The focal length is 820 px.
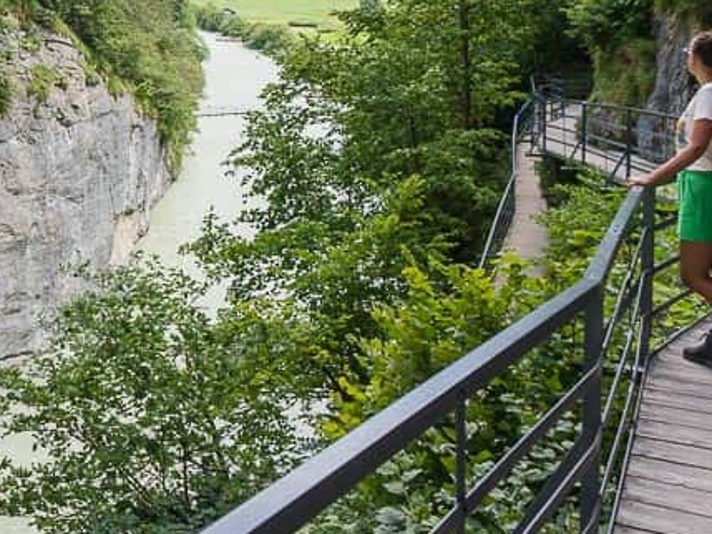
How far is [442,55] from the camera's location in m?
16.1

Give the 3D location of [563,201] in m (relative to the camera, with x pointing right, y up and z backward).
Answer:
(3.37, 1.08, -13.80)

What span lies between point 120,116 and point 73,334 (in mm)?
15357

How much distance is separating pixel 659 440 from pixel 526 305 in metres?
1.90

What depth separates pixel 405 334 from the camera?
19.8ft

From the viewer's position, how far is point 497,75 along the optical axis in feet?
54.0

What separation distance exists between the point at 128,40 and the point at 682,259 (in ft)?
79.0

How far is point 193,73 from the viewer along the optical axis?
4266cm

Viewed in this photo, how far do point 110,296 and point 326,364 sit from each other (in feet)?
11.1

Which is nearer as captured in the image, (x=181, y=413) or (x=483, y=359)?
(x=483, y=359)

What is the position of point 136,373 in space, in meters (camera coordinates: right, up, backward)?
(-2.97, -1.45, -10.94)

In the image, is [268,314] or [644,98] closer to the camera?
[268,314]

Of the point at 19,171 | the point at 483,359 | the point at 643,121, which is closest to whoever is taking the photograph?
the point at 483,359

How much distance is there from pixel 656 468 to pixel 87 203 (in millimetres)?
21340

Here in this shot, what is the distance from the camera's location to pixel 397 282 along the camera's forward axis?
41.5 ft

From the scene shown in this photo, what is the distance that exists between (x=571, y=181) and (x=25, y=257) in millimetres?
13162

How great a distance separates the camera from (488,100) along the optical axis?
16.4m

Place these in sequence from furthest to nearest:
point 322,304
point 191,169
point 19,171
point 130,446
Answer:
point 191,169
point 19,171
point 322,304
point 130,446

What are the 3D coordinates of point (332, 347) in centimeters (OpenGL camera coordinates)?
(-36, -121, -1245)

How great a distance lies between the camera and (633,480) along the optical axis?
12.2 feet

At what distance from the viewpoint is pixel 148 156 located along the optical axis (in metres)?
29.5

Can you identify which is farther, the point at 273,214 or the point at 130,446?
the point at 273,214

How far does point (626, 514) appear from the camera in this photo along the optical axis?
136 inches
